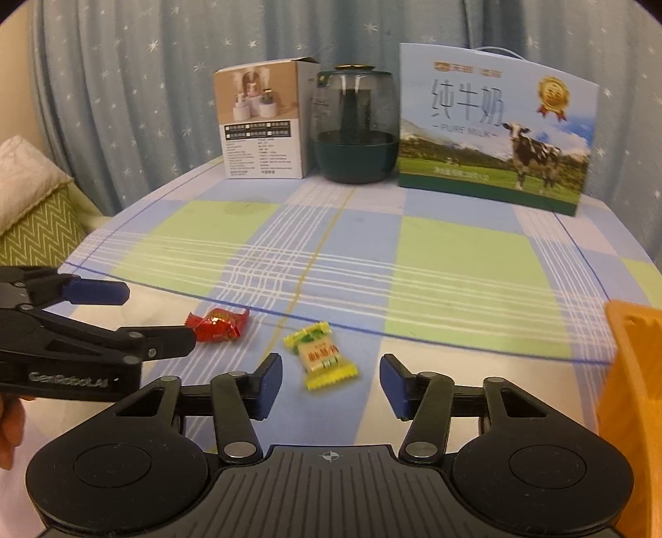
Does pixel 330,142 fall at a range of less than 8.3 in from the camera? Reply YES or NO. NO.
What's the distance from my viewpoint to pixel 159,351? Approximately 5.6 in.
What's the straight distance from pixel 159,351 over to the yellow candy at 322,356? Approximately 3.8 in.
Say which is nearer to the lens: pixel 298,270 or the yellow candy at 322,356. The yellow candy at 322,356.
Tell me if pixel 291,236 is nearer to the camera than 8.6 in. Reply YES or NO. NO.
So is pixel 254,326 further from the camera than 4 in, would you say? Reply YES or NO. YES.
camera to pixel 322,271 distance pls Approximately 10.4 in.
